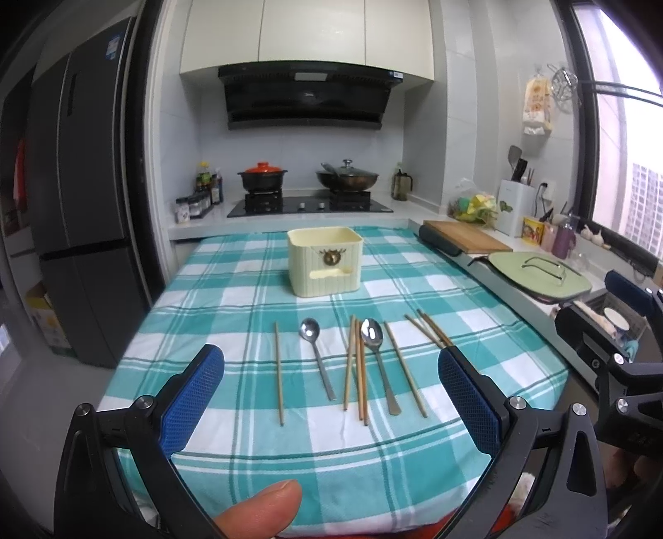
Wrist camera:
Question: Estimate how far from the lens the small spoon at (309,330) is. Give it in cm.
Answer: ~45.0 cm

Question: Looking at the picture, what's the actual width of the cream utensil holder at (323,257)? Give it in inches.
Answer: ~6.2 in

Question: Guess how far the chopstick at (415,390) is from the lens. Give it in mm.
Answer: ~334 mm

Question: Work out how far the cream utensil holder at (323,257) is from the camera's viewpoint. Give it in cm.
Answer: ~54.1 cm

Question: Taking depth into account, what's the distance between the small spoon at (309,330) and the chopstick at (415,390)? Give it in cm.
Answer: ~21.1 cm

